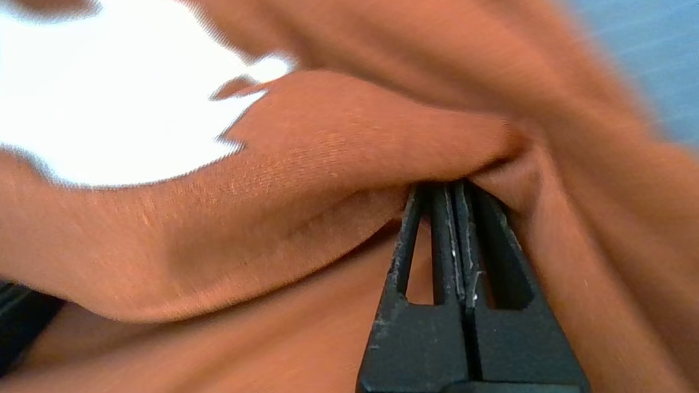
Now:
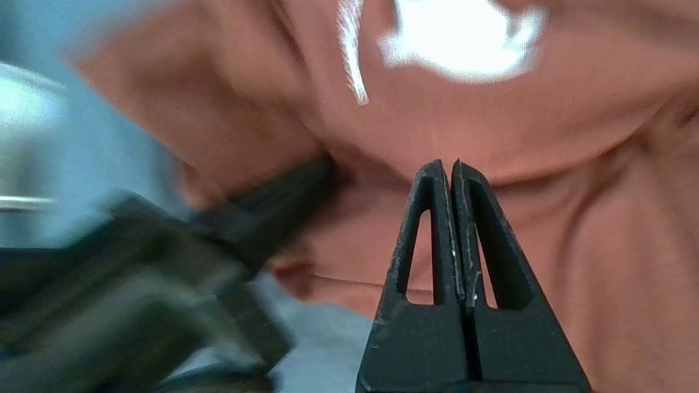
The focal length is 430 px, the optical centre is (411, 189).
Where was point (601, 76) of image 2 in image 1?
[344, 150]
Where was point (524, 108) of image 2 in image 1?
[236, 205]
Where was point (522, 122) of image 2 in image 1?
[236, 227]
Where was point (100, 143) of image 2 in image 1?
out of view
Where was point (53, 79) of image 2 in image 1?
out of view
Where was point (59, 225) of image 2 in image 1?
out of view
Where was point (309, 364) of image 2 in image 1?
out of view
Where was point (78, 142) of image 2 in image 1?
out of view
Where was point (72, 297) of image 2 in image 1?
out of view
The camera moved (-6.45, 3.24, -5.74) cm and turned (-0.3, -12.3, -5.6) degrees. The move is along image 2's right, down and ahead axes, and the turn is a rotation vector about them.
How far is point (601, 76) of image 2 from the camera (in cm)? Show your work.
In image 1: (344, 150)
Lens distortion: small
Without the rotation = (344, 150) rotated by (0.3, 12.3, 5.6) degrees = (441, 146)
Shift in x = 441 − 601 = -160 px
Pixels from centre = 441 − 411 = 30 px
Depth = (focal length × move right − pixels from centre × move ahead) ÷ shift = (430 × (-6.45) − 30 × (-5.74)) ÷ (-160) = (-2773.5 − (-172.2)) ÷ (-160) = -2601.3 ÷ (-160) = 16.3 cm
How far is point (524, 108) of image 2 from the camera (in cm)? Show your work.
In image 1: (236, 205)
Lens distortion: small
Without the rotation = (236, 205) rotated by (0.3, 12.3, 5.6) degrees = (336, 190)
Shift in x = 336 − 524 = -188 px
Pixels from centre = 336 − 411 = -75 px
Depth = (focal length × move right − pixels from centre × move ahead) ÷ shift = (430 × (-6.45) − (-75) × (-5.74)) ÷ (-188) = (-2773.5 − 430.5) ÷ (-188) = -3204 ÷ (-188) = 17.0 cm
